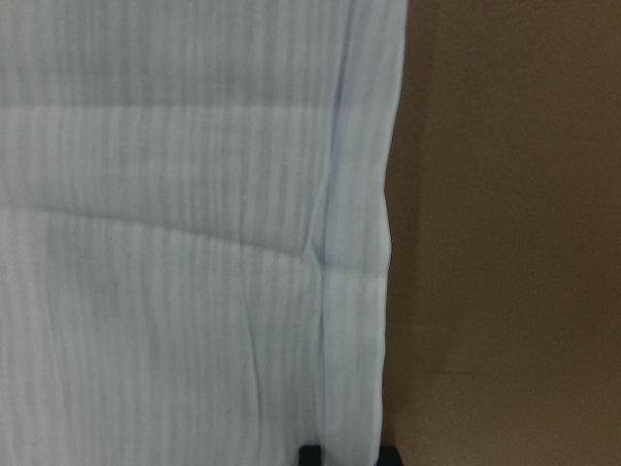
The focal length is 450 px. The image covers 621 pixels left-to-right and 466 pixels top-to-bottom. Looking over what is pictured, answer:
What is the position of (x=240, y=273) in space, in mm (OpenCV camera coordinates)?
(-22, 13, 136)

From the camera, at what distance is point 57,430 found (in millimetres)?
145

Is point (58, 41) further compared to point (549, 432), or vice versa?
point (549, 432)

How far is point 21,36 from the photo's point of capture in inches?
4.80

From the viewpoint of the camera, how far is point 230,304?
0.137 metres

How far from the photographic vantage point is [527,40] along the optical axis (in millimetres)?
125

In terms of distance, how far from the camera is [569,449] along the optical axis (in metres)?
0.150

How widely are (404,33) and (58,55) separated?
0.312ft

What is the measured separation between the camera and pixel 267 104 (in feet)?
0.415

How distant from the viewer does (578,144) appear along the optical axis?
0.429 feet

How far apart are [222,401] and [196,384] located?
0.033 ft

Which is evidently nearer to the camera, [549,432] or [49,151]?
[49,151]

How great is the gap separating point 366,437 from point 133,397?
76 mm

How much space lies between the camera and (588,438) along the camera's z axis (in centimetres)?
15.0

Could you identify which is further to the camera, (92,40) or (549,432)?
(549,432)

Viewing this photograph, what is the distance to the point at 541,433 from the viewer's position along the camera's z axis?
14.9 cm

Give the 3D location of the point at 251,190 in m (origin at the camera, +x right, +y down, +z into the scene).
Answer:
(-0.017, -0.012, 0.131)

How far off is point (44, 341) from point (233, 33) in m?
0.109

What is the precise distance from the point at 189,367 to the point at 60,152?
0.075 meters

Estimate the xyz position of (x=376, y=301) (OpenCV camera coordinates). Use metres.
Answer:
(0.020, 0.021, 0.137)

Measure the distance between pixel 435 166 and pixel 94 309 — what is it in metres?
0.111
